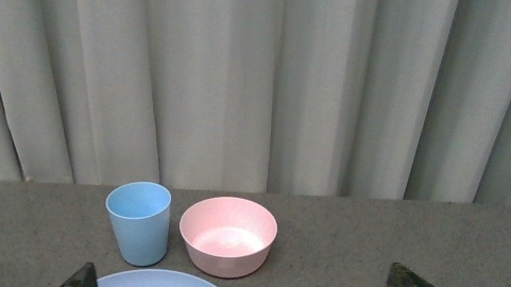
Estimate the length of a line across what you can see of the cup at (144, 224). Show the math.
True size ≈ 6.5 cm
Edges: (112, 224), (168, 224)
Size in pixels = 168 − 112 = 56 px
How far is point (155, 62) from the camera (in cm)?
58.8
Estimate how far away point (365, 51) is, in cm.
58.0
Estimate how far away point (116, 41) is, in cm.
55.2
